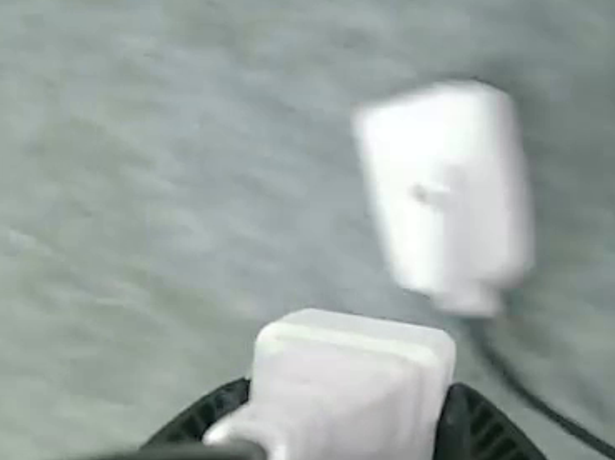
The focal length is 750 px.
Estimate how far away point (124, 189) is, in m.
0.210
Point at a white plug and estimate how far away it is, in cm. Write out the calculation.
Location: (439, 145)
Endpoints: (427, 88), (481, 315)
Span in the image = √((481 − 427)² + (315 − 88)²) = 233 px
Physical span ≈ 6.4 cm
Depth = focal length × physical span ÷ span in the image = 750 × 6.4 ÷ 233 = 20.6 cm
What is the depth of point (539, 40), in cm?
20.3
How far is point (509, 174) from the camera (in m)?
0.203
